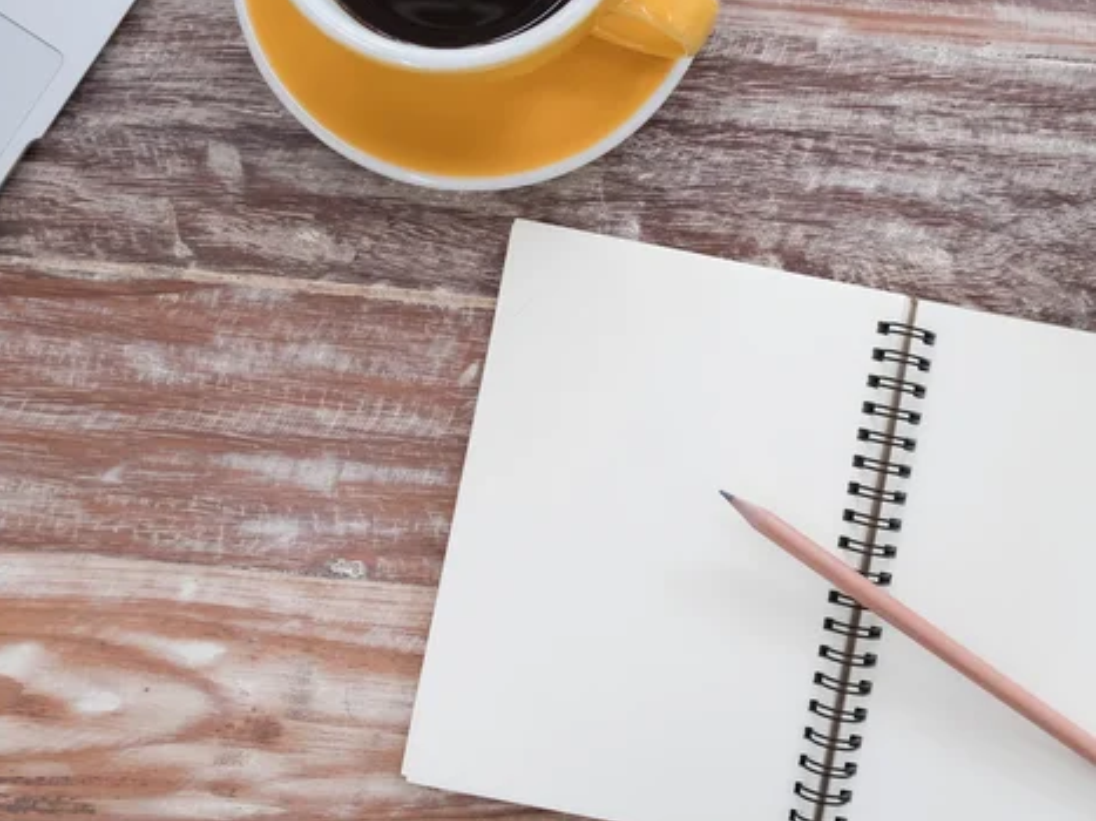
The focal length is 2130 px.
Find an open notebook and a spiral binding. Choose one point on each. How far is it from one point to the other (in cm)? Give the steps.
Open notebook: pixel (738, 627), depth ~ 69.8 cm
Spiral binding: pixel (869, 547), depth ~ 69.6 cm
Difference across the image ~ 5.0 cm
Depth difference = 69.8 - 69.6 = 0.2 cm
Straight-line distance = sqrt(difference across the image**2 + depth difference**2) = sqrt(5.0**2 + 0.2**2) = 5.0 cm
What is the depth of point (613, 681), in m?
0.698
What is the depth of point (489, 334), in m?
0.708
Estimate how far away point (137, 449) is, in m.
0.710
